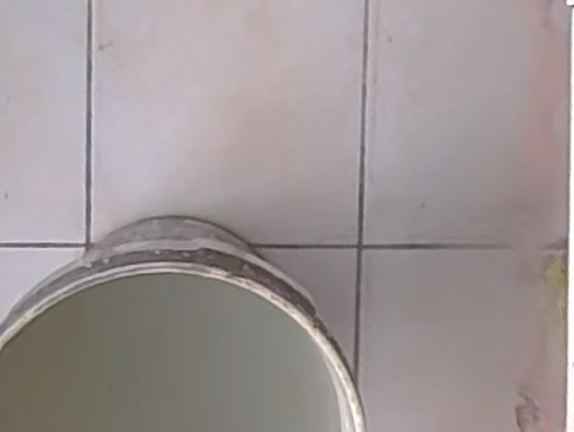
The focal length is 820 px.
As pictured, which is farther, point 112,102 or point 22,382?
point 112,102

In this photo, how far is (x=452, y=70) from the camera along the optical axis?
935 mm

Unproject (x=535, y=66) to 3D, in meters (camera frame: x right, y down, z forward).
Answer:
(0.288, -0.174, 0.943)

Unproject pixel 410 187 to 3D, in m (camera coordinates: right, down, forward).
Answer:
(0.142, -0.034, 0.949)

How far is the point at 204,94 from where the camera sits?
0.897 metres

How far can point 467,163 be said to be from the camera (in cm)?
95.2

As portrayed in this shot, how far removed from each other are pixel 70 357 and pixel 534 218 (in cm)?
54.1

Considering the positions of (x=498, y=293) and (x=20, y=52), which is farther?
(x=498, y=293)

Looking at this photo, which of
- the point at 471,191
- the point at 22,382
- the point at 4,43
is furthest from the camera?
the point at 471,191

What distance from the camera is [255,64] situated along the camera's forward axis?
0.900 metres

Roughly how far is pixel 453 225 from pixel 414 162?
87mm

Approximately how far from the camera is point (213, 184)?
90.3cm

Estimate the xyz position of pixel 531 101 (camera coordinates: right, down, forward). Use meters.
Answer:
(0.284, -0.134, 0.950)

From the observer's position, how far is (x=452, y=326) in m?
0.988

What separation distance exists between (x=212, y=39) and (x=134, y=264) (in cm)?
38.1

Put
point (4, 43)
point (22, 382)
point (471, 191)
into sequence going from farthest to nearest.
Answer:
1. point (471, 191)
2. point (4, 43)
3. point (22, 382)

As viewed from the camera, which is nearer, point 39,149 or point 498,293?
point 39,149

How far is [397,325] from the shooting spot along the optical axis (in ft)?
3.210

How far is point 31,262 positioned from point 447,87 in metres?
0.511

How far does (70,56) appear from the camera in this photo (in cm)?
86.6

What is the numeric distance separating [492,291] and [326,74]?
0.322 metres

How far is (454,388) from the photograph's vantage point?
1001mm

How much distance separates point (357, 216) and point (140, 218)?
0.247 meters
